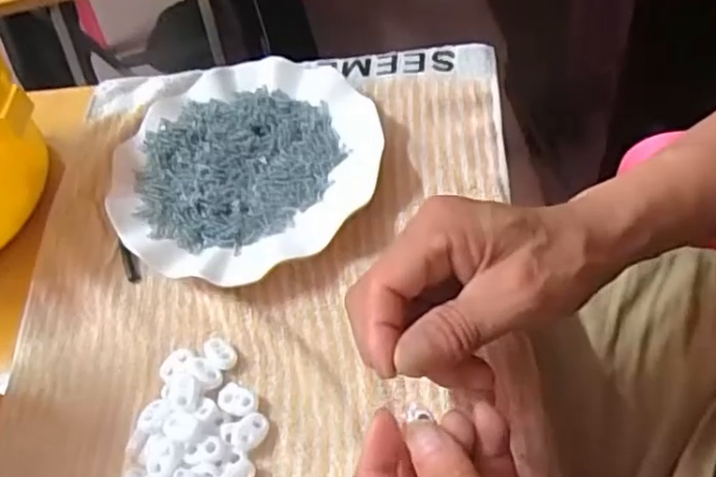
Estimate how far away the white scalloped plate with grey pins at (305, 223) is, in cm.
45.4
